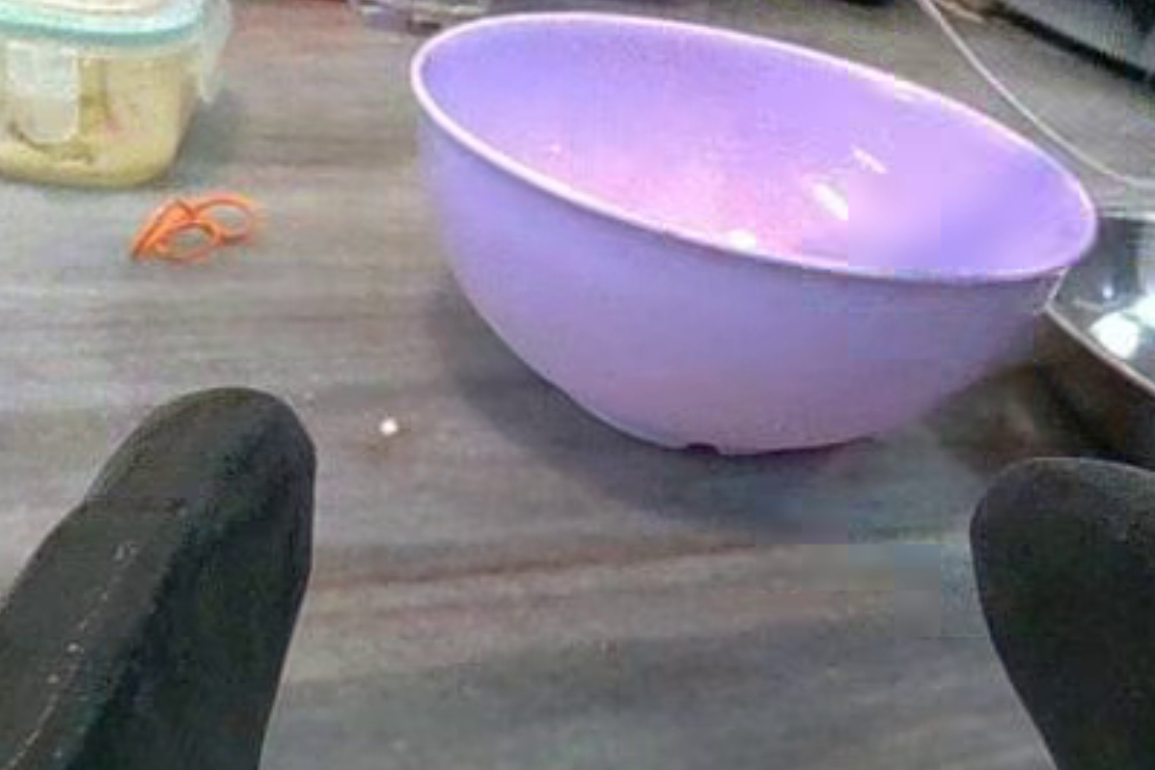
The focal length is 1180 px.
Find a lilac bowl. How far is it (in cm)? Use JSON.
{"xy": [664, 244], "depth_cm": 19.1}
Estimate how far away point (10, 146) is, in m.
0.295
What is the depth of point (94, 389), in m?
0.231
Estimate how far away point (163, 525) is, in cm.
7.3
